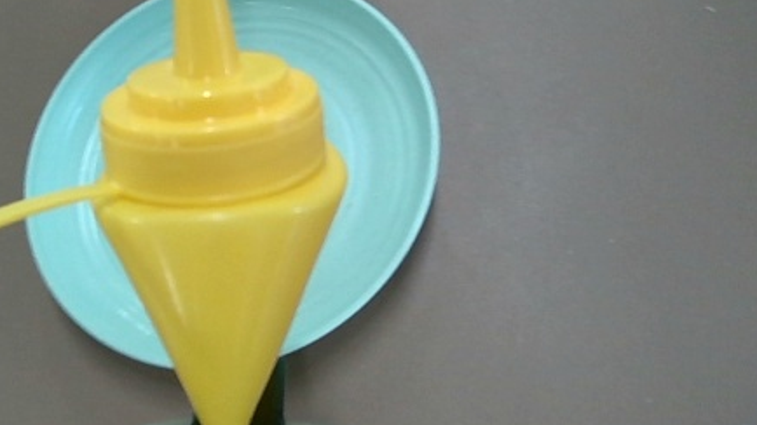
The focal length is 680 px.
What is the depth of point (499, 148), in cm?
31.3
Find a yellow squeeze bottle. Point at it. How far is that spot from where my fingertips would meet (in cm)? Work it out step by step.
Where the fingertips would meet: pixel (251, 399), depth ≈ 16.4 cm
Yellow squeeze bottle: pixel (227, 173), depth ≈ 10.7 cm
Forward = object depth - fingertip depth = 10.7 - 16.4 = -5.7 cm
Right of the fingertips ≈ 0.0 cm
Down from the fingertips ≈ -5.7 cm
Distance = √(forward² + right² + down²) = √((-5.7)² + 0.0² + (-5.7)²) = 8.1 cm
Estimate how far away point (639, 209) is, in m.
0.289
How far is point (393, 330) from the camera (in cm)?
29.0
